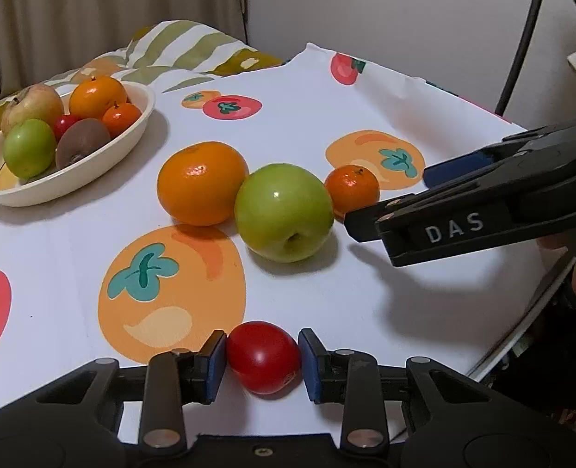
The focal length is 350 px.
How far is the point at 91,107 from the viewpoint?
0.277 meters

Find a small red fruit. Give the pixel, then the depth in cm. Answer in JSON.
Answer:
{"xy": [263, 363], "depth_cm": 12.9}

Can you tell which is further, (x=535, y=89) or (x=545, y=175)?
(x=535, y=89)

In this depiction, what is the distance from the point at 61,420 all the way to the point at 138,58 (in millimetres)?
1207

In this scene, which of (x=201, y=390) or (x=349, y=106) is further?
(x=349, y=106)

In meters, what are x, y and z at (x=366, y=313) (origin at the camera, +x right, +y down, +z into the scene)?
(0.042, 0.042, 0.178)

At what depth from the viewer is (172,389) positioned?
0.257ft

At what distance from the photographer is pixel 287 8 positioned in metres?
1.046

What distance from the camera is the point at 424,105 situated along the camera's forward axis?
273 millimetres

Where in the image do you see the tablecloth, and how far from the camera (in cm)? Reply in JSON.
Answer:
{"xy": [51, 244], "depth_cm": 20.3}

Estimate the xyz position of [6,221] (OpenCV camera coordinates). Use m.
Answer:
(-0.237, -0.016, 0.220)

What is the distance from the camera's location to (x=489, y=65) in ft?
1.927

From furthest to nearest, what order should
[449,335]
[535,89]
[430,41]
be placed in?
[430,41], [535,89], [449,335]

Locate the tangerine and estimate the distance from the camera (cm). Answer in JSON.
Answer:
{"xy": [352, 189], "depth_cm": 21.2}

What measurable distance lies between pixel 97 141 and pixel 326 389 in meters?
0.240

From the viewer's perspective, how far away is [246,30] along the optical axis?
1.323 metres

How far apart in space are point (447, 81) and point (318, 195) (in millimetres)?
731

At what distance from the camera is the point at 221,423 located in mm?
134

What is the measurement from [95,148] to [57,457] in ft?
0.786

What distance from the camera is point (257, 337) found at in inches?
5.32
